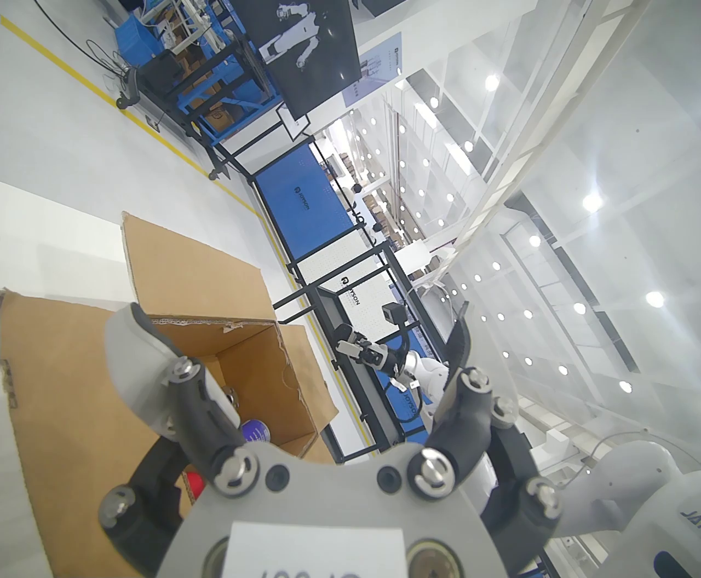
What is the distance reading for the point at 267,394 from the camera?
516mm

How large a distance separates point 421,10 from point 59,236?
4.05 m

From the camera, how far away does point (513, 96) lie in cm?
368.0

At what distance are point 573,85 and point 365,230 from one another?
136.93 inches

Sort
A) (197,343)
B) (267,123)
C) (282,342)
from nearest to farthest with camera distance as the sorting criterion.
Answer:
1. (197,343)
2. (282,342)
3. (267,123)

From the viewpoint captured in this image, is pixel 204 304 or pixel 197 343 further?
pixel 197 343

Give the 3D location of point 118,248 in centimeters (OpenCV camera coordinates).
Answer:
(-38.6, -8.0, 45.0)

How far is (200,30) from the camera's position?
75.92 inches

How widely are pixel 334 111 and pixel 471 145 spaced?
9.318 ft

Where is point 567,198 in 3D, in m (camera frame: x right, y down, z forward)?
(3.811, -1.565, 4.090)

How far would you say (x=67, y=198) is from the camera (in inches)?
41.76

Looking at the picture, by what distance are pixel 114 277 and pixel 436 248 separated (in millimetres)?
6059

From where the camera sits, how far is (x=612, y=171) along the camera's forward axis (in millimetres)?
3319

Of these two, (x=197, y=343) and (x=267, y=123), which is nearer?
(x=197, y=343)

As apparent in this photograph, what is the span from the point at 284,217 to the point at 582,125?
450.7 cm

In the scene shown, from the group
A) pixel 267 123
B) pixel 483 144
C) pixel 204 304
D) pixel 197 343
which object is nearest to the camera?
pixel 204 304

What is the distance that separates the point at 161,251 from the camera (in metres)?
0.31

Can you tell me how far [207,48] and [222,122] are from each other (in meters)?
0.73

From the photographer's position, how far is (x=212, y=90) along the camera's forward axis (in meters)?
2.48

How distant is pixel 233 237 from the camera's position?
2.41m

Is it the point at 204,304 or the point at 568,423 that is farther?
the point at 568,423

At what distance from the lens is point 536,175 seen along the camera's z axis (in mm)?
4419

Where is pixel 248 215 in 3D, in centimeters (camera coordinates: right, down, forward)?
(-100.6, -90.8, 304.6)
